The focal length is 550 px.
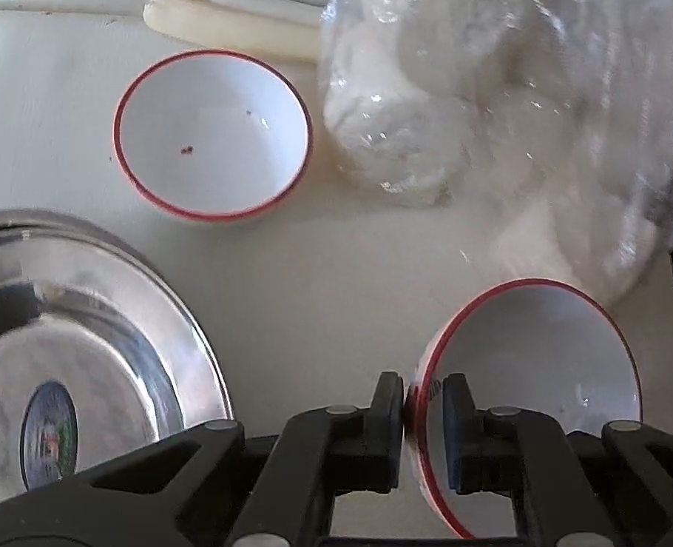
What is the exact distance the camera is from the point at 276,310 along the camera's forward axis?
24.8cm

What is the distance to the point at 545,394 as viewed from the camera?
0.554ft

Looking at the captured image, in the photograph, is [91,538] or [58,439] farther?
[58,439]

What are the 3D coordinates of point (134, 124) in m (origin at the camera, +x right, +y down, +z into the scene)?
(-0.091, -0.064, 0.229)

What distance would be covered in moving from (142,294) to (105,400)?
0.046m

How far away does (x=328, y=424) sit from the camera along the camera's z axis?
101 mm

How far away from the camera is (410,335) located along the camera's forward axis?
261 mm

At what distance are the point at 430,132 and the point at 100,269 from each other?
150 mm

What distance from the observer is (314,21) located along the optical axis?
0.932 ft

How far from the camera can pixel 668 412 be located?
0.283 m

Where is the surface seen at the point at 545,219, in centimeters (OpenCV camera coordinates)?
(8.7, -2.3, 22.0)

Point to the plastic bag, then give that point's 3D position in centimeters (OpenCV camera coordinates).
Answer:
(529, 78), at (7.3, -7.6, 19.4)

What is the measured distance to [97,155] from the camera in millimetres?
248

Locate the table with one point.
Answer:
(345, 277)

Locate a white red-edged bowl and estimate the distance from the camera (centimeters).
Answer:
[537,360], 16.9 centimeters

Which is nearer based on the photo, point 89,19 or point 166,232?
point 166,232

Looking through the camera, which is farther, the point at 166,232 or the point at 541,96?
the point at 166,232

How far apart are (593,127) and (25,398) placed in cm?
24.4

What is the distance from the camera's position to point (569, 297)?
0.162 meters

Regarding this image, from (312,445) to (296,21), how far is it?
9.87 inches
